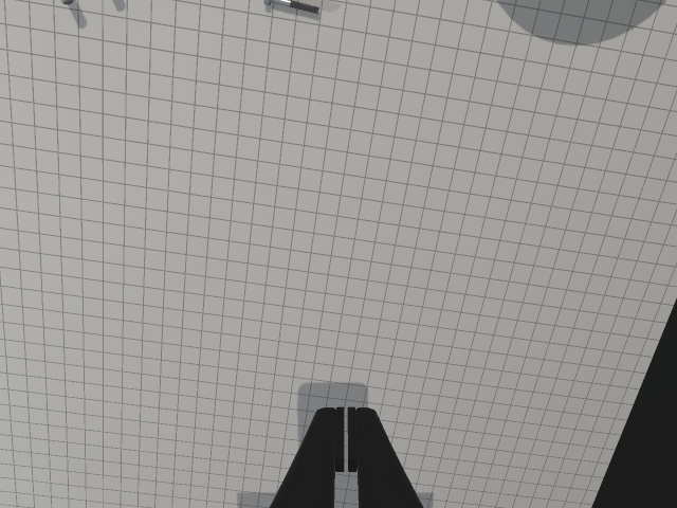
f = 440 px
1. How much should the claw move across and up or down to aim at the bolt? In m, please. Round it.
left: 0.02 meters, up: 0.12 meters
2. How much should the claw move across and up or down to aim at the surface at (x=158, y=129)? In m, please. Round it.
left: 0.09 meters, up: 0.07 meters
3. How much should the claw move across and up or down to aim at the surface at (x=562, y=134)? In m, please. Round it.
right: 0.10 meters, up: 0.06 meters
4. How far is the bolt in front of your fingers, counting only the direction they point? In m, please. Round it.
0.12 meters
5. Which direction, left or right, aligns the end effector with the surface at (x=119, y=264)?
left
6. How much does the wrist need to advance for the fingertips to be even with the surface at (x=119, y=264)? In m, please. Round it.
0.12 meters
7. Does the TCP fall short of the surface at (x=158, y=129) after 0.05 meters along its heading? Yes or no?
yes
